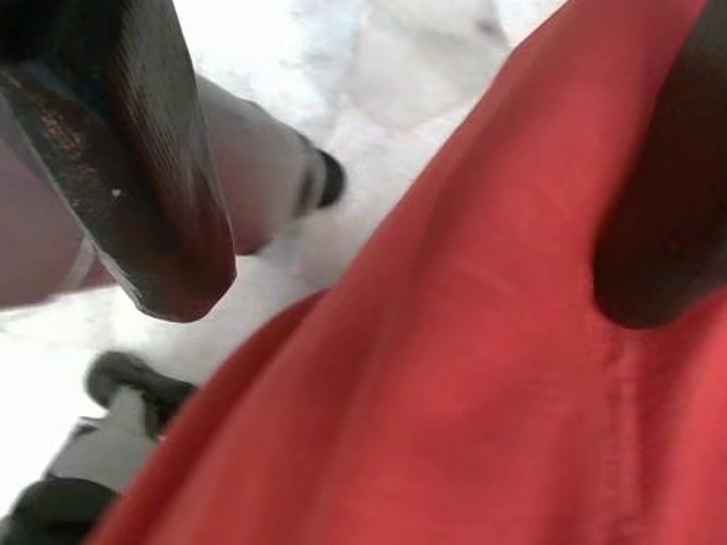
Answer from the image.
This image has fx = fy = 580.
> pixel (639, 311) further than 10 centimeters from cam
Nope.
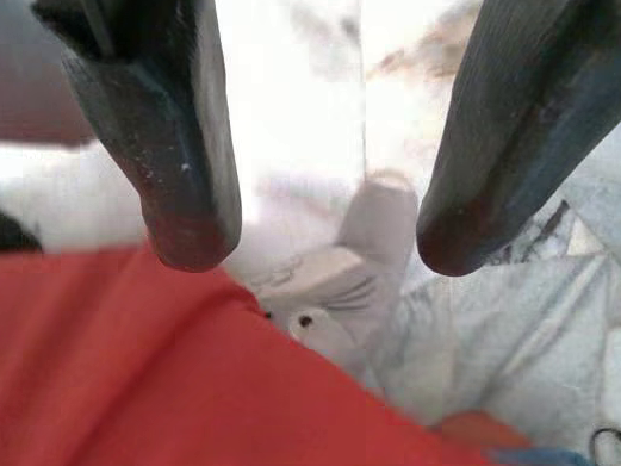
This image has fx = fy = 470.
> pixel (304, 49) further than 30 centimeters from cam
Yep.
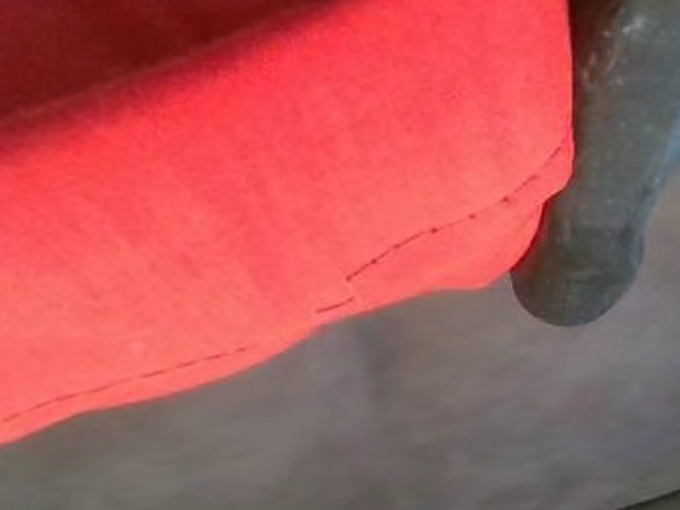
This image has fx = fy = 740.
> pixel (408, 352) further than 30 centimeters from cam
Yep.
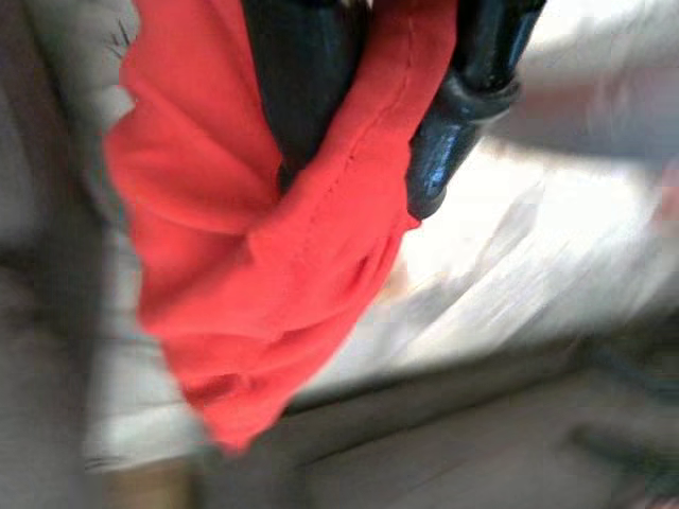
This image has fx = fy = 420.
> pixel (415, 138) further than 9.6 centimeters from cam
Nope.
